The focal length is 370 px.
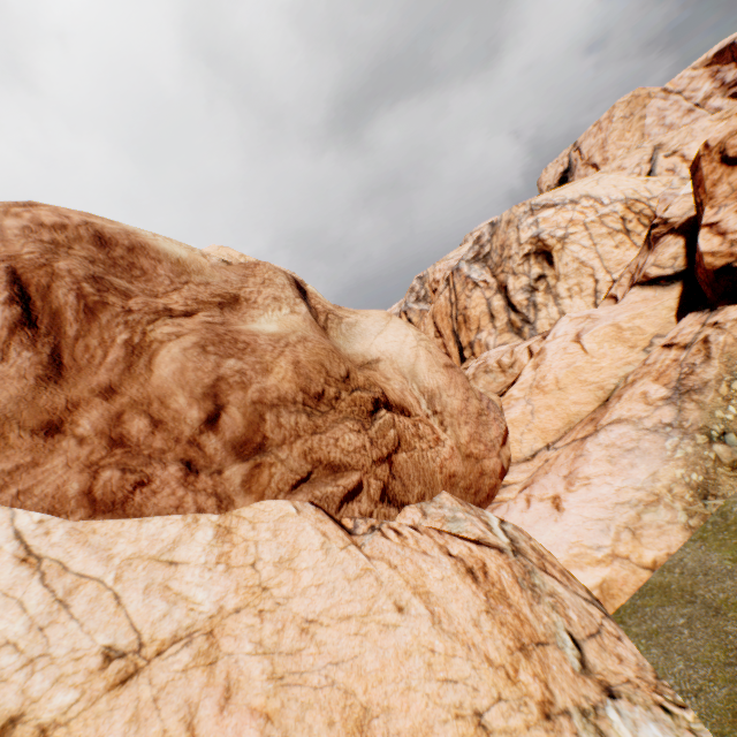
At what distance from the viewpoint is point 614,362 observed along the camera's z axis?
13.3m

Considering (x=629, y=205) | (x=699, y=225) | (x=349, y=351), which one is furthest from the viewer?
(x=629, y=205)

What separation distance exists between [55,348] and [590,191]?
3036cm

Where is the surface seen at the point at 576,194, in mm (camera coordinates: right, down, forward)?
(14551, -12213, 25797)

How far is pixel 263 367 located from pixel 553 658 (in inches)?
291

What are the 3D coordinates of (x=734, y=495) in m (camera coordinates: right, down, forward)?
(8.73, 3.04, 8.80)

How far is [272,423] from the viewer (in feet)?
25.6

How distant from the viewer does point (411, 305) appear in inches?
1848

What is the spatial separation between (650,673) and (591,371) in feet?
31.7

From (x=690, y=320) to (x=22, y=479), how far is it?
54.2 feet

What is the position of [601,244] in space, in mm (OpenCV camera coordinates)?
(15148, -8042, 23938)

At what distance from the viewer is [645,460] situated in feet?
31.6

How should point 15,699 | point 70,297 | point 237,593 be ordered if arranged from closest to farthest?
point 15,699
point 237,593
point 70,297

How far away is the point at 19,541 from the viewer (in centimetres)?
525

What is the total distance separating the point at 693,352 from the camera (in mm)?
9898

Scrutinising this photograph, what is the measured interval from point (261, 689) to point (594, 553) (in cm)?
748

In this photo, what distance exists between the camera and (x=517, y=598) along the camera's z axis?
6395 millimetres

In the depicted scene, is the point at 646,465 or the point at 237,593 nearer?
the point at 237,593

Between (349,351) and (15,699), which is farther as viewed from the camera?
(349,351)

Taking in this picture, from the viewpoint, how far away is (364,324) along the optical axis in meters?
12.4

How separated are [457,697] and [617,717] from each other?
237cm

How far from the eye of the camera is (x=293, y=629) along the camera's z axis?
5277mm

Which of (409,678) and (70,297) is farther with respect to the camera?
(70,297)
